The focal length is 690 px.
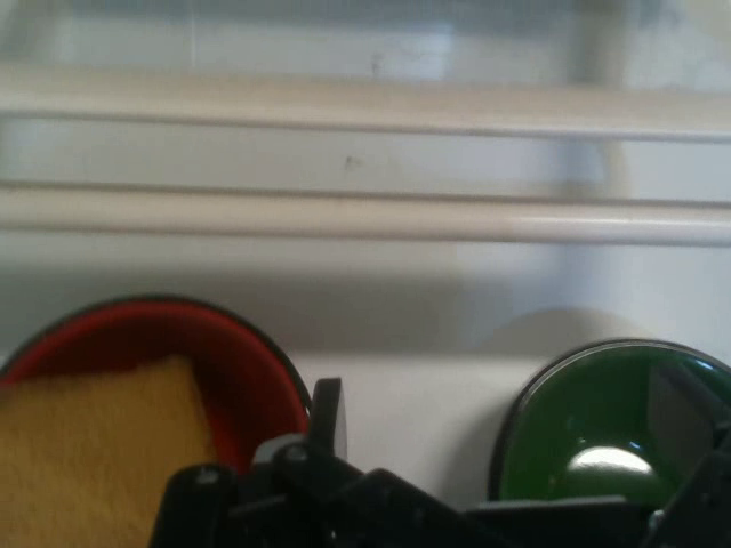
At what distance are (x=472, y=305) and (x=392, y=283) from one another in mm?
48

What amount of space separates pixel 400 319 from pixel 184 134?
179 millimetres

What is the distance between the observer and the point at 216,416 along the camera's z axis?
351 millimetres

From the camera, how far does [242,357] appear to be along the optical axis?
0.329 m

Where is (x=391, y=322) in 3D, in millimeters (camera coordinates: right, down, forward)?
(14, 28, 396)

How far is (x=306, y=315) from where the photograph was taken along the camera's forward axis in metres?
0.395

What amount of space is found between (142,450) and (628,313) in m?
0.277

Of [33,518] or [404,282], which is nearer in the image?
[33,518]

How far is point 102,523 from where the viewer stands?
0.933ft

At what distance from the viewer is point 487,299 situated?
1.327 feet

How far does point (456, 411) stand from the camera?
0.380 metres

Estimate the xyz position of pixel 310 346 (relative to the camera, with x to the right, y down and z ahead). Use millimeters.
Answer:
(-32, 41, 389)

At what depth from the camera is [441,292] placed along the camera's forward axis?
15.92 inches

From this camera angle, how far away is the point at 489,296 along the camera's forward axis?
0.405m

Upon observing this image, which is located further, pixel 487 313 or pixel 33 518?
pixel 487 313

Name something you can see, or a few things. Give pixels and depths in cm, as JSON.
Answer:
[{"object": "bread", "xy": [97, 445], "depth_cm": 30.0}, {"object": "green bowl", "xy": [604, 417], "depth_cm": 35.9}]
